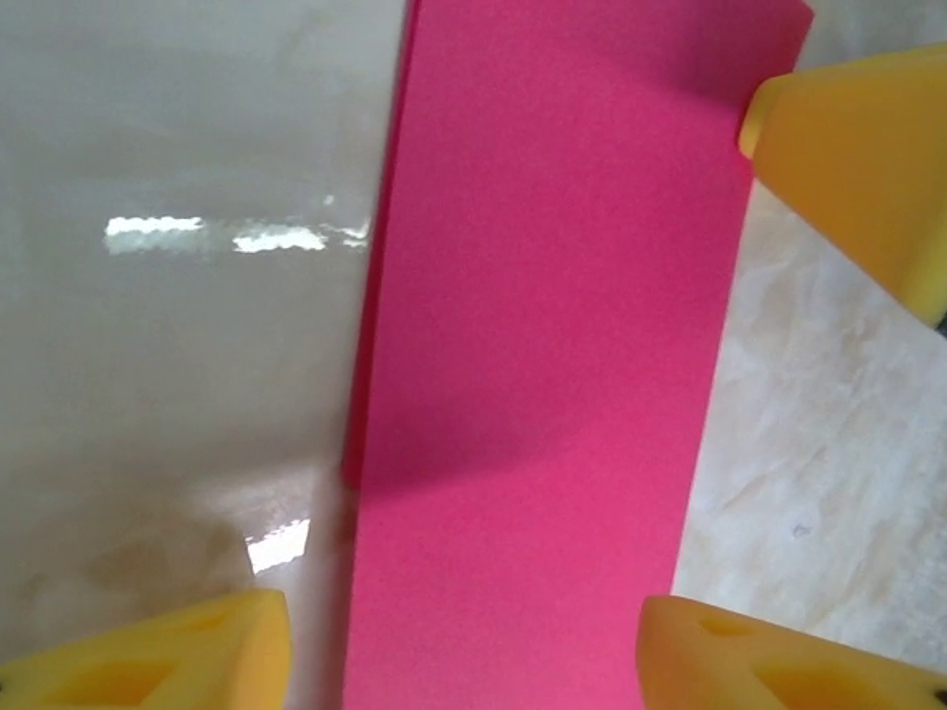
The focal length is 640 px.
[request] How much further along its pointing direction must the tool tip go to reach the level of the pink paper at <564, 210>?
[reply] approximately 0.048 meters
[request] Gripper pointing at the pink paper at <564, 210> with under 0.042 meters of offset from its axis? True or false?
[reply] false
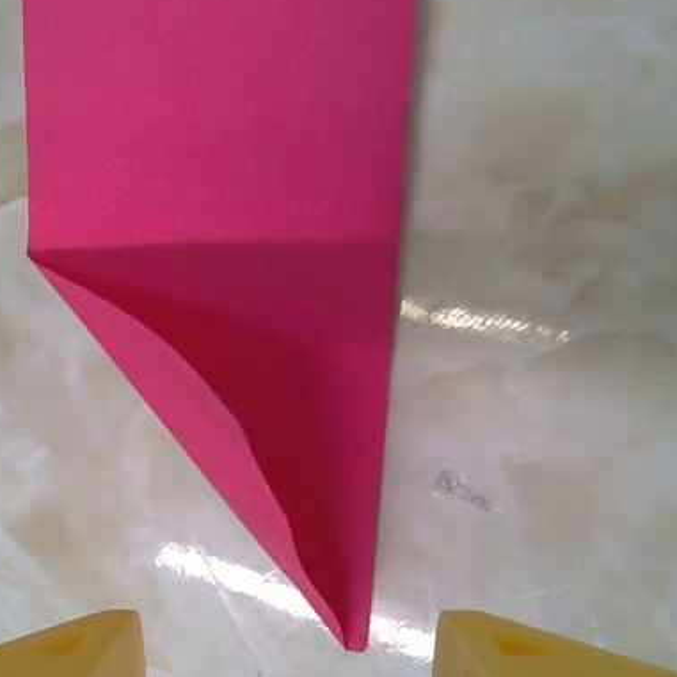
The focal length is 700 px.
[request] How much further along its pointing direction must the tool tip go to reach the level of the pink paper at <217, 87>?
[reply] approximately 0.129 meters
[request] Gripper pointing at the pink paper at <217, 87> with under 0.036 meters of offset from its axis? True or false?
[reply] false
